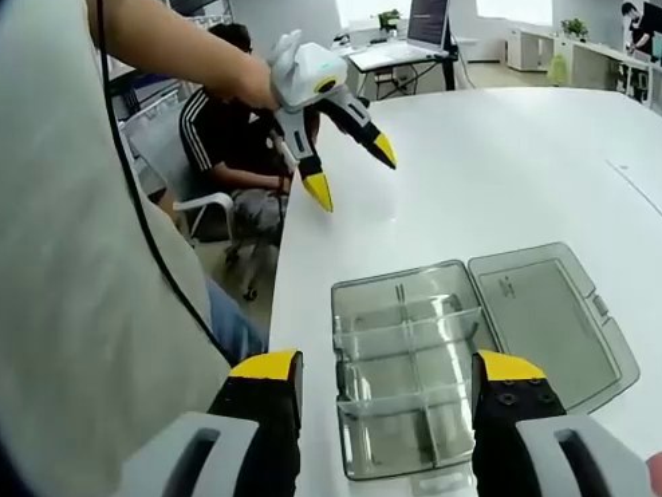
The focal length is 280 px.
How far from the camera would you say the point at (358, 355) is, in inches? around 9.1 in
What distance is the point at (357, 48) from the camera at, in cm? around 196.1 cm
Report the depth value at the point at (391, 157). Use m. around 0.324 m
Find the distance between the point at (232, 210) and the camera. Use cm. around 96.1 cm
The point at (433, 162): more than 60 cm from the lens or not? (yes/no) no
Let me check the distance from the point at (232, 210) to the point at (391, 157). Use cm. around 76.6 cm
